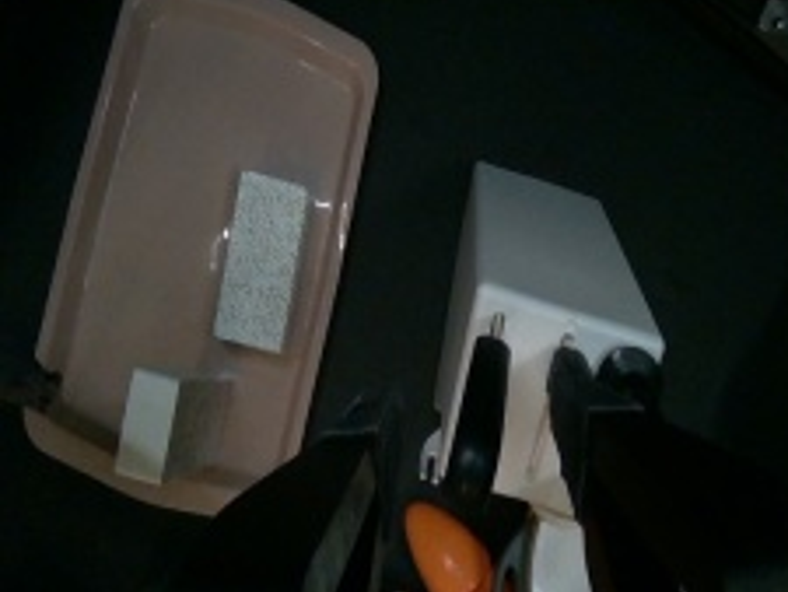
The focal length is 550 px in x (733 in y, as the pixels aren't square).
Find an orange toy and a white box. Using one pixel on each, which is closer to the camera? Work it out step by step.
Orange toy: at (439, 551), depth ≈ 29.3 cm
White box: at (534, 285), depth ≈ 20.5 cm
Depths: 20.5 < 29.3
Closer to the camera: white box
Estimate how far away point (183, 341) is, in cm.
31.4
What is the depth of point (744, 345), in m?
0.343
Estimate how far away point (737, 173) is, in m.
0.351
